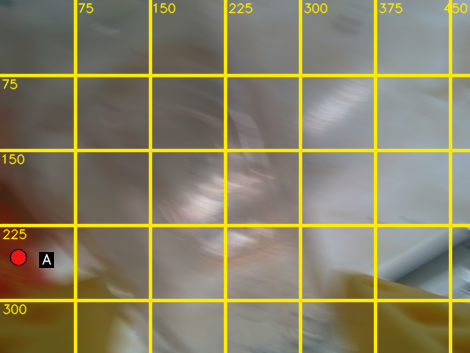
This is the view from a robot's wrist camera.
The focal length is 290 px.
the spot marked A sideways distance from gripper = Left by 70 millimeters
